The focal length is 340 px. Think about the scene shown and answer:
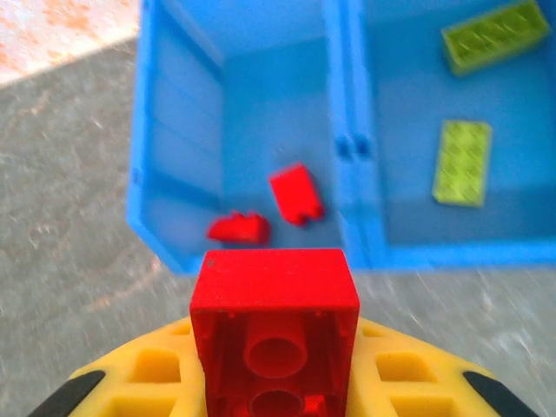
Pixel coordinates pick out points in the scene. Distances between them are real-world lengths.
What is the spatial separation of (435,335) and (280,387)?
229mm

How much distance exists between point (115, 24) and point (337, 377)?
48.7cm

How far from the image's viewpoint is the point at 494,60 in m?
0.27

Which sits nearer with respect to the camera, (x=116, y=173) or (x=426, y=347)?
(x=426, y=347)

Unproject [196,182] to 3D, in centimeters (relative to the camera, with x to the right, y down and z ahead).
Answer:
(-7.3, -2.0, 29.3)

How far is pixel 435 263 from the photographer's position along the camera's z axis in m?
0.21

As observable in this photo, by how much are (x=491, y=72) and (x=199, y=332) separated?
310 millimetres

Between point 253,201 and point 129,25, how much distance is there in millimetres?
287

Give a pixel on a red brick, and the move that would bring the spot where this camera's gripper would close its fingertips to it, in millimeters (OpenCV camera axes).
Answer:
(274, 321), offset (-2, -13, -30)

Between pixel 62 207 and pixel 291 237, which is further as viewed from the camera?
pixel 62 207

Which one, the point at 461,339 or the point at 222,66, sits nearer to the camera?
the point at 461,339

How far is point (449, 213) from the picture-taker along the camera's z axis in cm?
26.5

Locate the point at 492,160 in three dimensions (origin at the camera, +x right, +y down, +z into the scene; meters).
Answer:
(0.164, -0.035, 0.262)

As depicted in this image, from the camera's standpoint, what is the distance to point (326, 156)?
0.999 ft

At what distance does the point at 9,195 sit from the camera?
17.00 inches

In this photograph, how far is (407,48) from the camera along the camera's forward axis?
29.8 centimetres

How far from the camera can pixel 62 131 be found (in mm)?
422

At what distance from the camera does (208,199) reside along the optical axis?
1.011 ft
